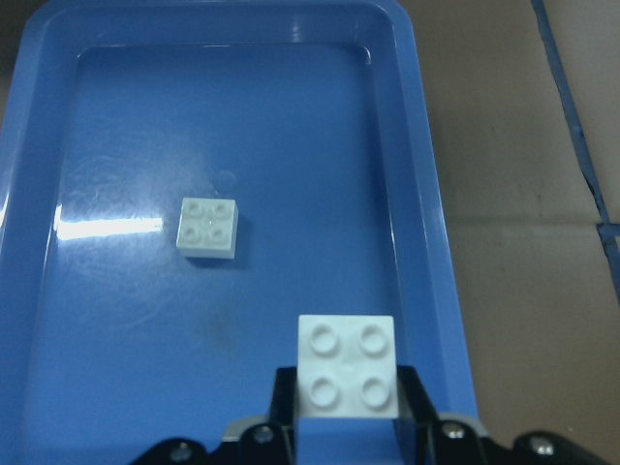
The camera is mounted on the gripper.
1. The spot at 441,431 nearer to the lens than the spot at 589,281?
Yes
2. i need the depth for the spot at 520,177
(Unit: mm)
Around 312 mm
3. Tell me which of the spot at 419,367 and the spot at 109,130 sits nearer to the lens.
The spot at 419,367
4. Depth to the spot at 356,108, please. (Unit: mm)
Around 324 mm
